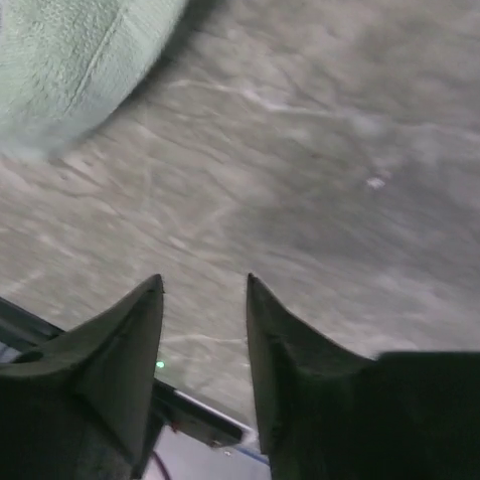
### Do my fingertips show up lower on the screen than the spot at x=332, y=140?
yes

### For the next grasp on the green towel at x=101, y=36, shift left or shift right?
left

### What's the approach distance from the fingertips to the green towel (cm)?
3.4

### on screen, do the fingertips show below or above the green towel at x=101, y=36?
below

